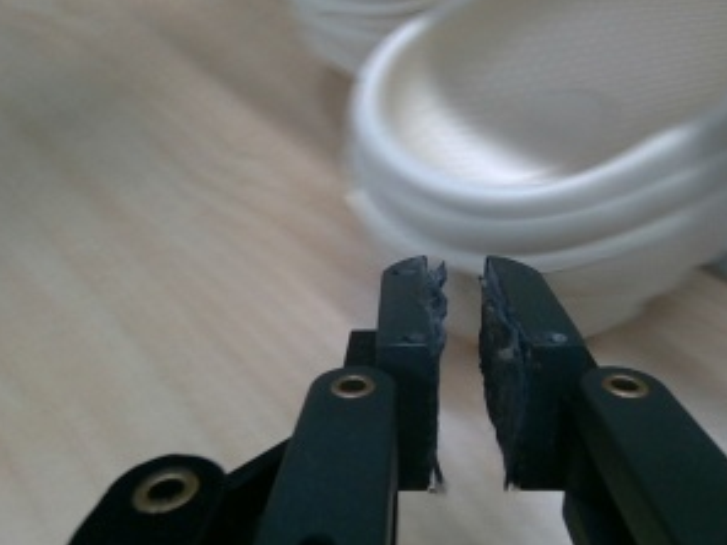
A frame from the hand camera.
With the spot at (57, 484) set to zero depth, the spot at (264, 241) sits at 0.029 meters.
Looking through the camera, the spot at (676, 195) is about 0.093 meters away.
Of the spot at (291, 25) and the spot at (207, 357), the camera is farther from the spot at (291, 25).
